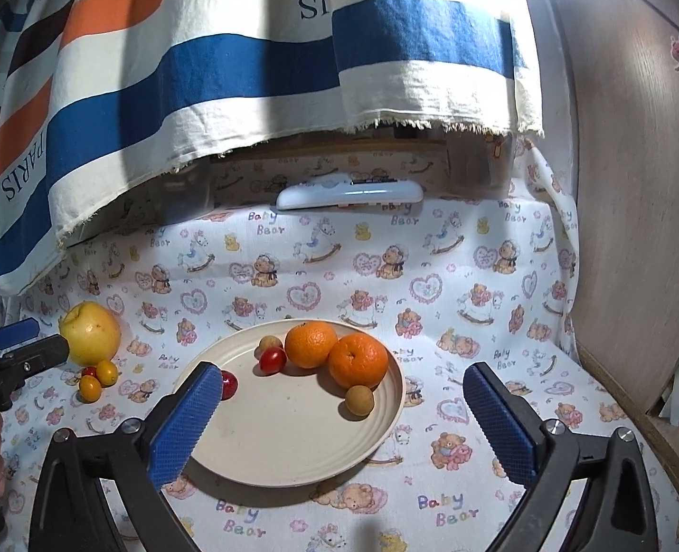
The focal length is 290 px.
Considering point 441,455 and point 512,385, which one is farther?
point 512,385

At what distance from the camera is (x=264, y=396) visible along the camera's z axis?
233mm

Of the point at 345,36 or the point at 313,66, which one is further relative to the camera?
the point at 313,66

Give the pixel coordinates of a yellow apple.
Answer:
(89, 332)

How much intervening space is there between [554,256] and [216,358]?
15.93 inches

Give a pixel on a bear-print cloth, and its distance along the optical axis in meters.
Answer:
[438,291], 0.303 meters

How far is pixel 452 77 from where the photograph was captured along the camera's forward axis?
172 mm

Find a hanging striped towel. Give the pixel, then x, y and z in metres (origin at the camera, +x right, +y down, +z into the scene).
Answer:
[201,78], at (-0.112, -0.159, 0.175)

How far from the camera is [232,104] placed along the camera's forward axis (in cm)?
20.1

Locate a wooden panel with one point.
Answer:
(647, 197)

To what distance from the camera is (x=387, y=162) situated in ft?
1.230

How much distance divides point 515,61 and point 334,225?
234 millimetres

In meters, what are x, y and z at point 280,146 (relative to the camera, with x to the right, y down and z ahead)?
(-0.085, -0.188, 0.387)

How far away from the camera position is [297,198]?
26.7cm

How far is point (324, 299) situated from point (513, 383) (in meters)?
0.230

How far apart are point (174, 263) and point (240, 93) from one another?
191mm

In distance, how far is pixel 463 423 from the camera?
0.630 ft

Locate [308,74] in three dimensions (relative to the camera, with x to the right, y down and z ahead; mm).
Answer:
(-34, -218, 260)

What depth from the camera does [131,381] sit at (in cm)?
24.9

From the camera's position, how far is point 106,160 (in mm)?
191

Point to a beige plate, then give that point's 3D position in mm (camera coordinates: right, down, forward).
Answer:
(290, 449), at (-36, 125, 182)

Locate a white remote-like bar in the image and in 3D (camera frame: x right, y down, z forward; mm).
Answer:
(348,195), at (8, -73, 260)

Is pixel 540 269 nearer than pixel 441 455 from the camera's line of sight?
No
